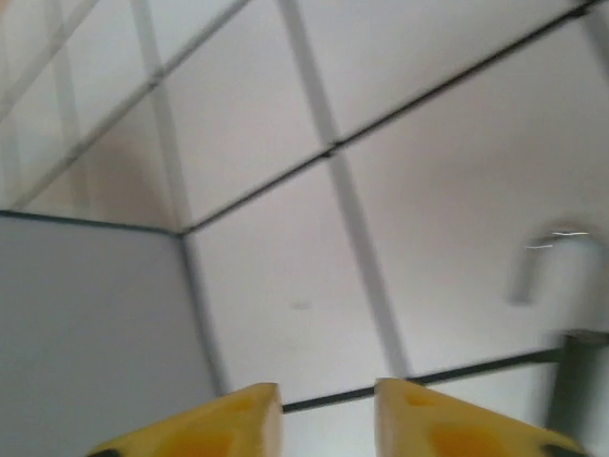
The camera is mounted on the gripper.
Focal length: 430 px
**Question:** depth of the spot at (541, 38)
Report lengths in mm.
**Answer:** 141 mm from the camera.

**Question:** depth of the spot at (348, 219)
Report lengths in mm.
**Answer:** 179 mm from the camera.

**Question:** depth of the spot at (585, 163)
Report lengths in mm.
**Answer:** 131 mm from the camera.

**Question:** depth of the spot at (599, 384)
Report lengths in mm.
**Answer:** 123 mm from the camera.

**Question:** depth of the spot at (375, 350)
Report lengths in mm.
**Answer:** 167 mm from the camera.

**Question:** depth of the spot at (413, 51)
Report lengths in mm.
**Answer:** 168 mm from the camera.

